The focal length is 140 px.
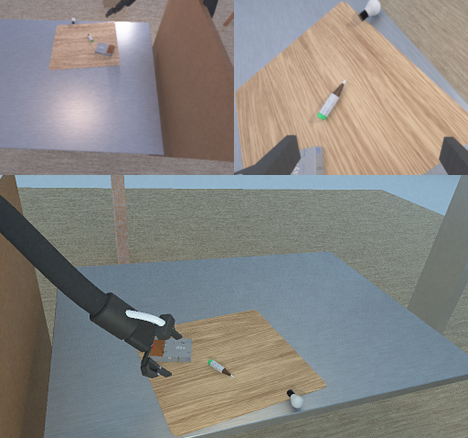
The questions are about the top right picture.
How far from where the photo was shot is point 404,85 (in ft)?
0.766

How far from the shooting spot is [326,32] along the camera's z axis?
1.282ft

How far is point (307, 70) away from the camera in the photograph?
0.363 metres

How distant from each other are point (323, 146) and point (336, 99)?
88 mm

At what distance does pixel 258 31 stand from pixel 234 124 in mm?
327

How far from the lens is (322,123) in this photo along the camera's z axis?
277 mm

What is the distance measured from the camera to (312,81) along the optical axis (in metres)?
0.339

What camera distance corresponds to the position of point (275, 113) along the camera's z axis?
348mm

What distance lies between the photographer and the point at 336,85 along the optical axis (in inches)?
11.88

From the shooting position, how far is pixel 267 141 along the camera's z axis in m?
0.320

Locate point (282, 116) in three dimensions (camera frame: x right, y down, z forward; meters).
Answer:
(-0.148, 0.067, 0.333)

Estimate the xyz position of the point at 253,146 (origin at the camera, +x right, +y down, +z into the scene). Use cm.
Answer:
(-20.9, 13.1, 33.3)

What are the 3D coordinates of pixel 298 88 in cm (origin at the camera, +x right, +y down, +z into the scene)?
(-11.6, 0.5, 34.9)

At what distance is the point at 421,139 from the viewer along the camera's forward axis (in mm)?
186
